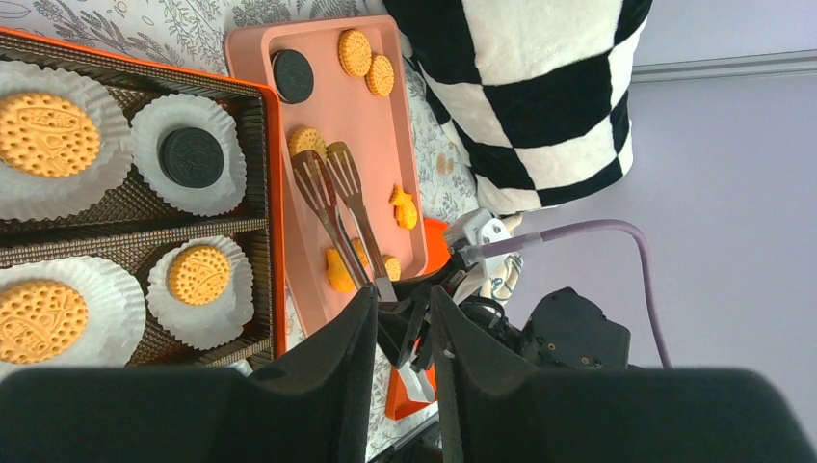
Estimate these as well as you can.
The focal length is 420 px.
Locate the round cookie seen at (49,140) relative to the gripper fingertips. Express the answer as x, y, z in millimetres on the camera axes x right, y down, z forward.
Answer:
[-204, -73, 84]
